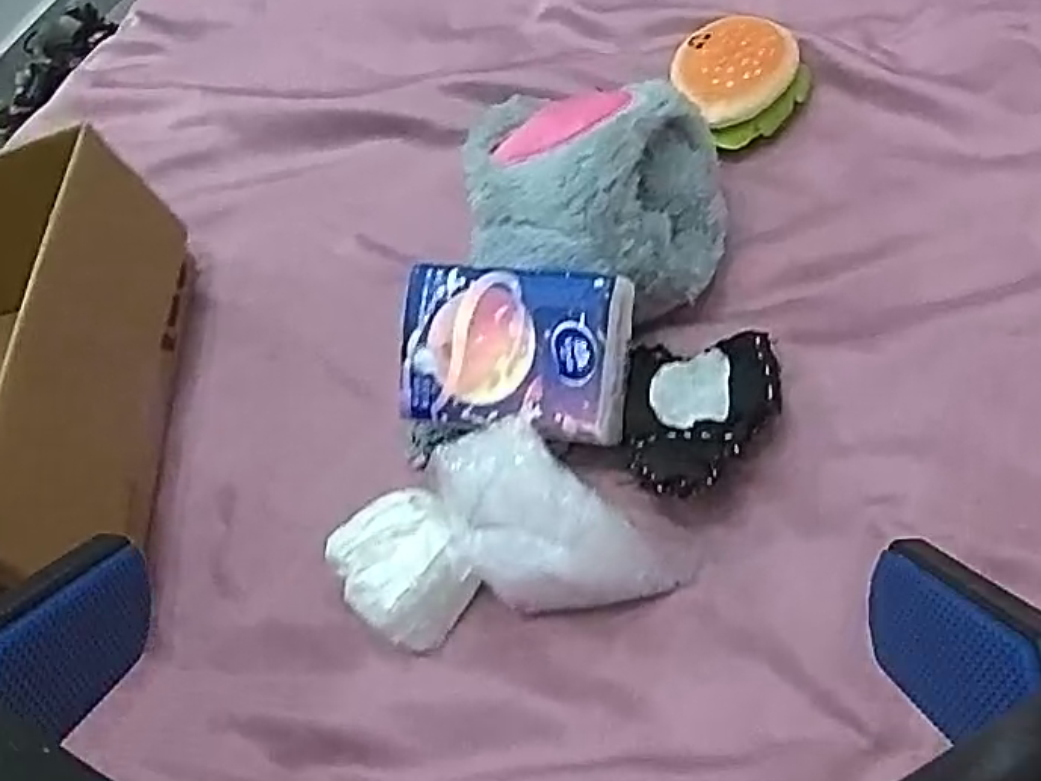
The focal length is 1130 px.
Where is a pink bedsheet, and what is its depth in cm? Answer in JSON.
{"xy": [1003, 33], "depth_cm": 42.3}
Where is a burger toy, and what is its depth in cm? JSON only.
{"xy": [739, 71], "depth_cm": 43.3}
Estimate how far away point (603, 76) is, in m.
0.485
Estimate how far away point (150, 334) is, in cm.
44.6
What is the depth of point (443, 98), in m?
0.507
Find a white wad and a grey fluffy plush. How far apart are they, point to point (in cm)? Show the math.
White wad: pixel (399, 570), depth ≈ 33.8 cm
Grey fluffy plush: pixel (603, 192), depth ≈ 36.0 cm
Offset across the image ≈ 13.3 cm
Depth offset = 36.0 - 33.8 = 2.2 cm
Straight-line distance = sqrt(offset across the image^2 + depth offset^2) = sqrt(13.3^2 + 2.2^2) = 13.5 cm
